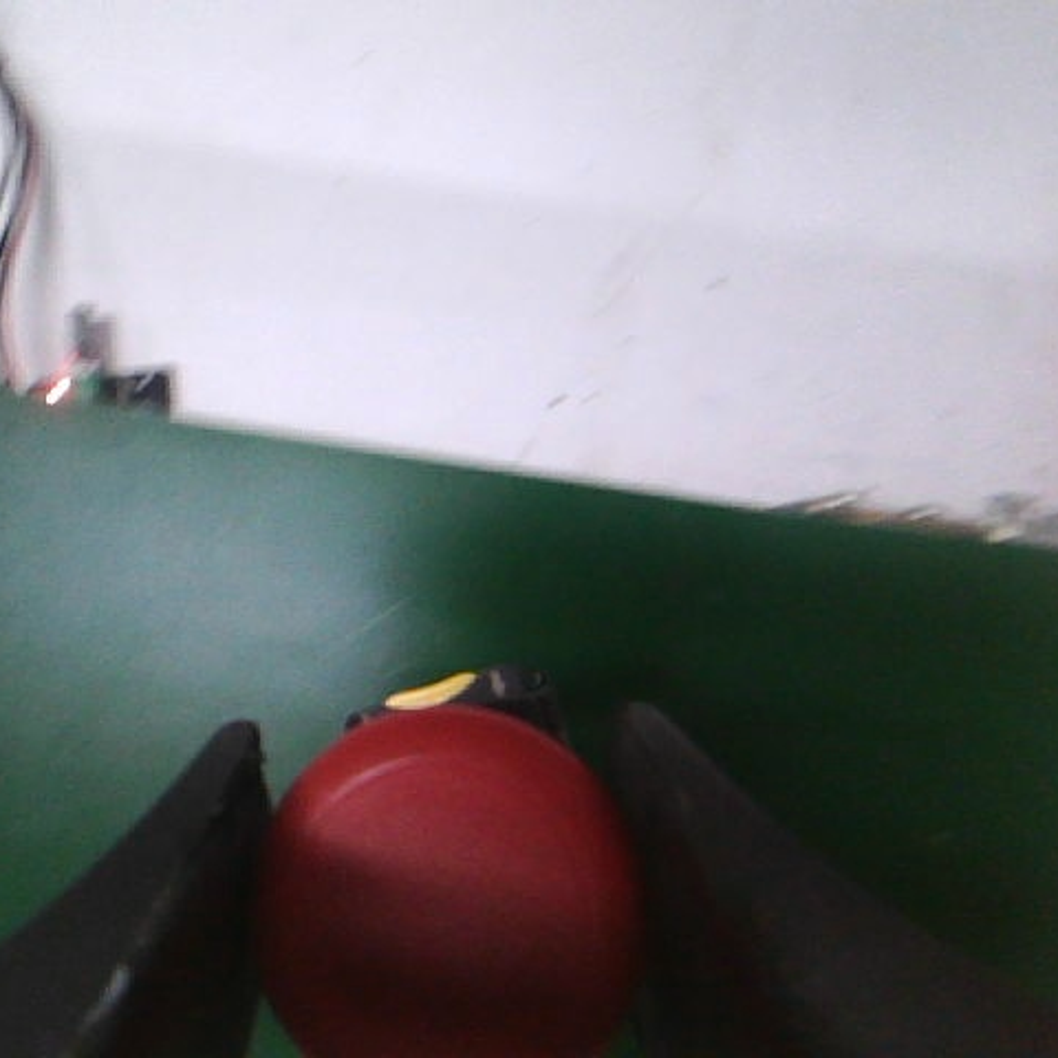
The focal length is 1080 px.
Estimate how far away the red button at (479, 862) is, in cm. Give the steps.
True span ≈ 3.2 cm
Edge pixels: (265, 862), (633, 862)
Span in pixels = 633 − 265 = 368 px
Distance from the camera = focal length × true span / span in pixels = 1080 × 3.2 / 368 = 9.4 cm
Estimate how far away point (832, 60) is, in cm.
22.3
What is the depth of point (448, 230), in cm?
22.6
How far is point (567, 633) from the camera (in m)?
0.203
